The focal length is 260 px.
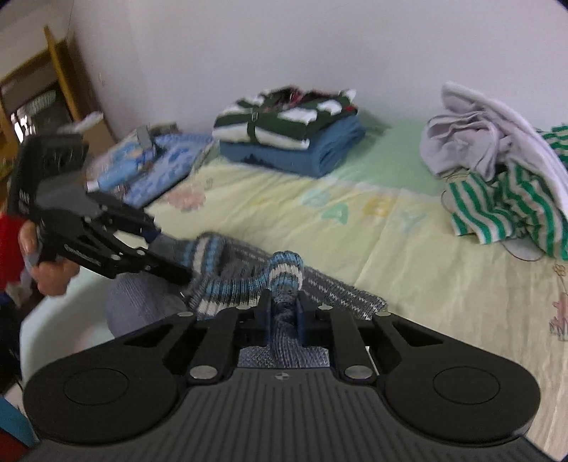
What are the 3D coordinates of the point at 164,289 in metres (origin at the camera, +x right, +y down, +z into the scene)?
(-0.103, 0.052, 0.209)

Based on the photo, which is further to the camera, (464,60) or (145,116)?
(145,116)

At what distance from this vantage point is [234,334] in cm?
8.1

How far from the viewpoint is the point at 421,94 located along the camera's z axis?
1.281ft

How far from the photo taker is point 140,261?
0.19 metres

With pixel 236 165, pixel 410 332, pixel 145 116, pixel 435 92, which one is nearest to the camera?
pixel 410 332

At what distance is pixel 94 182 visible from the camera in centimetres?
82.8

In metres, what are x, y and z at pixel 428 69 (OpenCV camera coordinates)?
(0.256, -0.282, 0.348)

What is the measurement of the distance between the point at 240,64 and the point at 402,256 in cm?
63.8

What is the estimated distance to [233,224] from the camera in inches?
14.20

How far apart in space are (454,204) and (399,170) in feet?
0.38

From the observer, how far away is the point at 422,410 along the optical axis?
1.54 inches

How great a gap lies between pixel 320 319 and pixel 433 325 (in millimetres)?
146

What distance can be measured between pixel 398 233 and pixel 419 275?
6.2cm

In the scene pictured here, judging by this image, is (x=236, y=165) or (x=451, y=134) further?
(x=236, y=165)

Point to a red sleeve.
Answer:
(10, 245)

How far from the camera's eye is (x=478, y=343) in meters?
0.15

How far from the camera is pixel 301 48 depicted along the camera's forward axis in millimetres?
477
